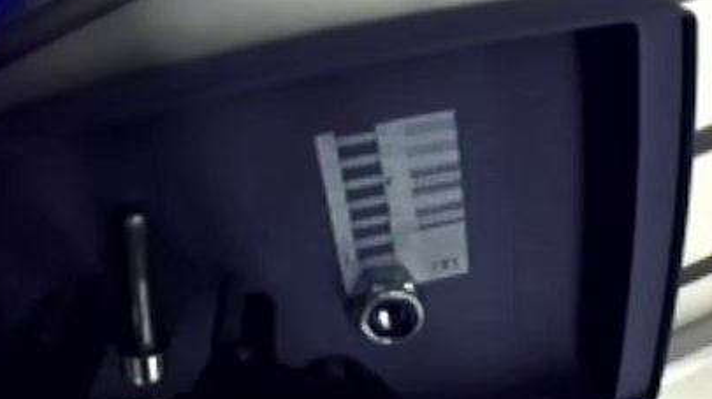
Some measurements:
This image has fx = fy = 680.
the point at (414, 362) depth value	0.205m.
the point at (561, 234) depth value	0.190m.
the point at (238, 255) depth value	0.180m.
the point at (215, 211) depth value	0.174m.
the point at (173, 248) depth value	0.178m.
